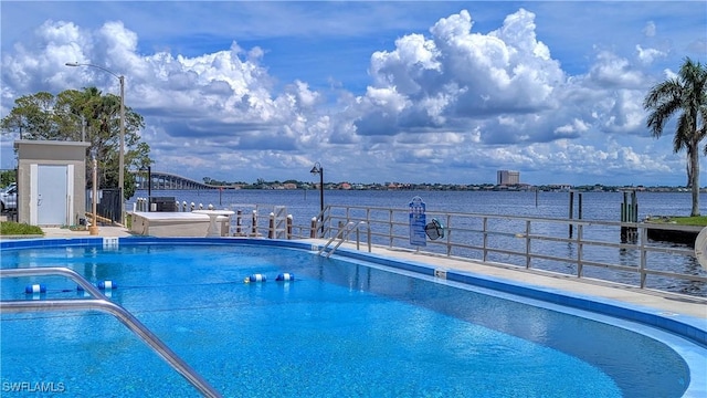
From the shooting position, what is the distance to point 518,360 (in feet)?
24.7

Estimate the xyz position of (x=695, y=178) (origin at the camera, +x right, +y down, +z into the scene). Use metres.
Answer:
(19.40, -1.16, 40.75)

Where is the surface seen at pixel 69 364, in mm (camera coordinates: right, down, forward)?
(-2884, 1674, 7281)

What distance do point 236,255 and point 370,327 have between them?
864cm

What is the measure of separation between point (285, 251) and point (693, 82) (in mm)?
31057

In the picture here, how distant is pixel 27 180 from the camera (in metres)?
22.6

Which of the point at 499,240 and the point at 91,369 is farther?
the point at 499,240

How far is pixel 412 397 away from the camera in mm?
6391

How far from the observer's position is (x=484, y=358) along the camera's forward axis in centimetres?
767

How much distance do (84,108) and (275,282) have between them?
3203 centimetres

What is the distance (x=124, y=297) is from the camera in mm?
11188

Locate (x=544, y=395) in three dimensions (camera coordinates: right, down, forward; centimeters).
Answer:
(171, 176, 644)

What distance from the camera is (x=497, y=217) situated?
13023 mm

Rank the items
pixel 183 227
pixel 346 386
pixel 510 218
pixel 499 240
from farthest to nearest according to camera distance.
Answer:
pixel 499 240, pixel 183 227, pixel 510 218, pixel 346 386

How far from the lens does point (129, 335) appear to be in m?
8.52

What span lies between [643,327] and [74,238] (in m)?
14.7

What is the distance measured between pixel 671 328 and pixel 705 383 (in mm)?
2242

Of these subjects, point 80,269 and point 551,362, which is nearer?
point 551,362

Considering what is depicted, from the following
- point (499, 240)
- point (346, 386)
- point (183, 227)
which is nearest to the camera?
point (346, 386)

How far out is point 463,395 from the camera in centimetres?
648

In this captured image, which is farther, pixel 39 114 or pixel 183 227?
pixel 39 114

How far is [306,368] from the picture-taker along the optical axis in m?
7.32

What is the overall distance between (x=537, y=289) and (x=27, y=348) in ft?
22.3
